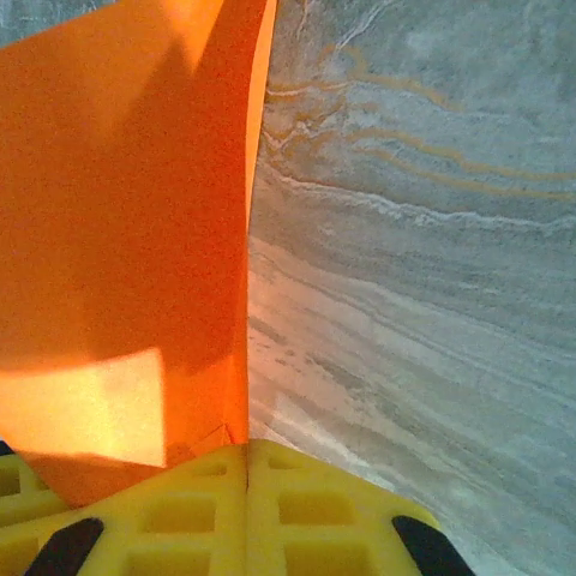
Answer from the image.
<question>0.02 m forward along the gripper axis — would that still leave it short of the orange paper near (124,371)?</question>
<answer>No</answer>
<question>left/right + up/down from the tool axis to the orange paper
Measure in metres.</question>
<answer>Left by 0.024 m; up by 0.017 m</answer>
